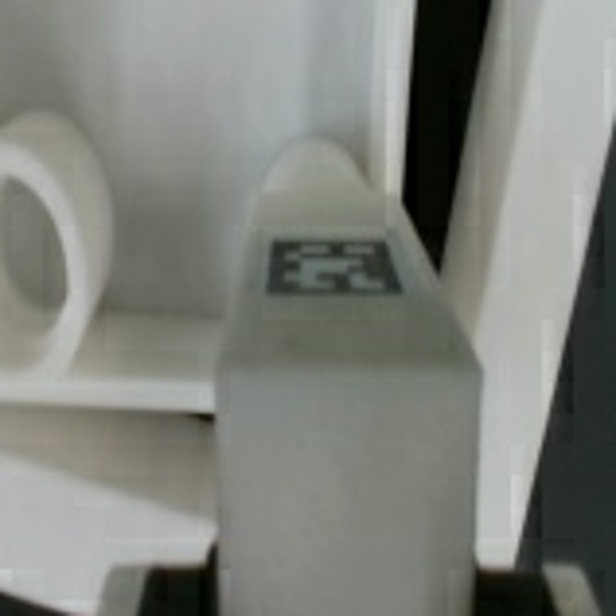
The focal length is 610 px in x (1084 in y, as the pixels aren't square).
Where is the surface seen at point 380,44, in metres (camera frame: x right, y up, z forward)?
(0.017, 0.035, 0.146)

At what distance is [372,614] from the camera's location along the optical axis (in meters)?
0.07

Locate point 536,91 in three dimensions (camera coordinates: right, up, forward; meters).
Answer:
(0.049, 0.026, 0.133)

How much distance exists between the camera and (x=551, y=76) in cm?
13.3

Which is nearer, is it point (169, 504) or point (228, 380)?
point (228, 380)

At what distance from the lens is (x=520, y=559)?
0.615 ft

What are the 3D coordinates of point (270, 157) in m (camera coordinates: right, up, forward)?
(-0.010, 0.022, 0.158)

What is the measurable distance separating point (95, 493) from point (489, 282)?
0.09 m

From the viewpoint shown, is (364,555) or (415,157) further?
(415,157)

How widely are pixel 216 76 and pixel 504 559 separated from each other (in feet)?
0.32

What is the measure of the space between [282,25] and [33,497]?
0.281ft

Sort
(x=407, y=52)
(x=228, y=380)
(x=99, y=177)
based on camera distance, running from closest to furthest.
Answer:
1. (x=228, y=380)
2. (x=407, y=52)
3. (x=99, y=177)

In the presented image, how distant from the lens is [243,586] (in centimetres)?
7.3

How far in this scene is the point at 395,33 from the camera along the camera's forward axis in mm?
129

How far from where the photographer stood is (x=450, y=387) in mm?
71

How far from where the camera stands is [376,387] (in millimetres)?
70

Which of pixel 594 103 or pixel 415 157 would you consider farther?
pixel 415 157

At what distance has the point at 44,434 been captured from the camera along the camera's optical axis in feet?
0.47

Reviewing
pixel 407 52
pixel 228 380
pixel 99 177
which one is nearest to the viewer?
pixel 228 380

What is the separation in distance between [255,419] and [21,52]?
0.11 meters

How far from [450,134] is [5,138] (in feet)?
0.35

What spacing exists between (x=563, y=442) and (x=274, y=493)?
135 mm

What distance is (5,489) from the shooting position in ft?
0.45
